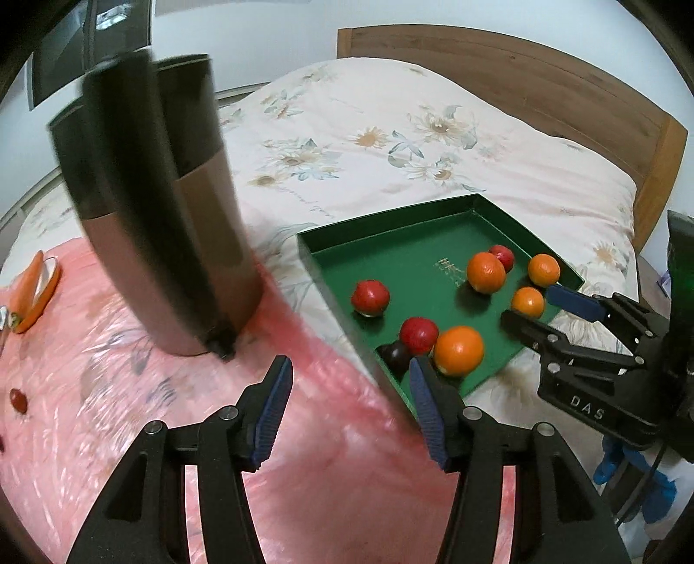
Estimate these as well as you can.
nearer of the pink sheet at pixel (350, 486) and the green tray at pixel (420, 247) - the pink sheet
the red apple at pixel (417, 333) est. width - 3 cm
